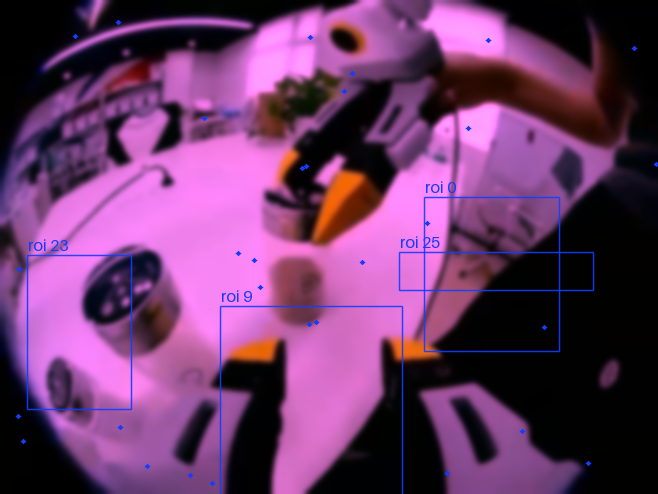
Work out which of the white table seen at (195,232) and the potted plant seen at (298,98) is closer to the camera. the white table
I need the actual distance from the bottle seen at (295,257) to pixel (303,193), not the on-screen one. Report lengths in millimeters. about 45 mm
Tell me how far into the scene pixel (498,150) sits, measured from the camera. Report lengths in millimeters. about 1412 mm
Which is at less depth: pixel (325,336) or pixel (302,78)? pixel (325,336)
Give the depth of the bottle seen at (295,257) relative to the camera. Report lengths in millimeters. about 148 mm
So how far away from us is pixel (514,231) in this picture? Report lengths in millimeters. about 1194 mm
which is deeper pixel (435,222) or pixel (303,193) pixel (435,222)
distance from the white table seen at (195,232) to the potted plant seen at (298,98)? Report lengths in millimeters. about 757 mm
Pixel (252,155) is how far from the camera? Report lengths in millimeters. about 652 mm
